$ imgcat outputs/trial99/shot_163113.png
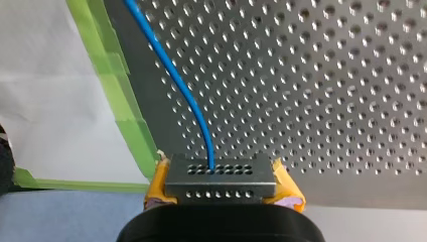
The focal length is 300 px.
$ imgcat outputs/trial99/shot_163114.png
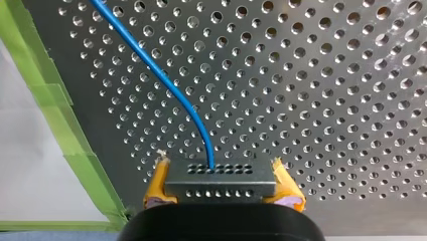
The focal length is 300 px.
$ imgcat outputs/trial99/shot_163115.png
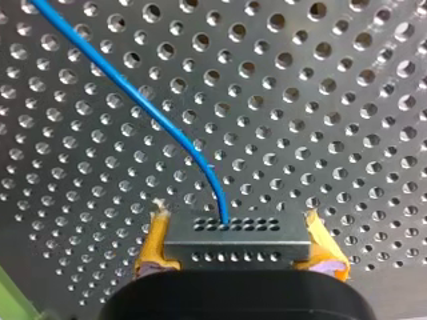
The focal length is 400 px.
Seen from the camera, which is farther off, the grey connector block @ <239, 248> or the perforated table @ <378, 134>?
perforated table
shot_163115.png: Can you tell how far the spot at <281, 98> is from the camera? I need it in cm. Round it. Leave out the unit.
23
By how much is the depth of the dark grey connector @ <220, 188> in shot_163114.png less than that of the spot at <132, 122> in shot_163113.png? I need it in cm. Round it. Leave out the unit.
27
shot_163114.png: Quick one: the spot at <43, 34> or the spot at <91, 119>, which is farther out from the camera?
spot at <91, 119>
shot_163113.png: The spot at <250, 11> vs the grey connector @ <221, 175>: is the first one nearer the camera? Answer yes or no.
No.
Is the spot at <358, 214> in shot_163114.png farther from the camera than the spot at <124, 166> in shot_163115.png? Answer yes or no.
Yes.
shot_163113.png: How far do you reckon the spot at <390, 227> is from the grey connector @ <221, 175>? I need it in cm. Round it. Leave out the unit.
37
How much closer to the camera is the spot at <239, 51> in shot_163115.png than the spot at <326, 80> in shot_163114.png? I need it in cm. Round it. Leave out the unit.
4
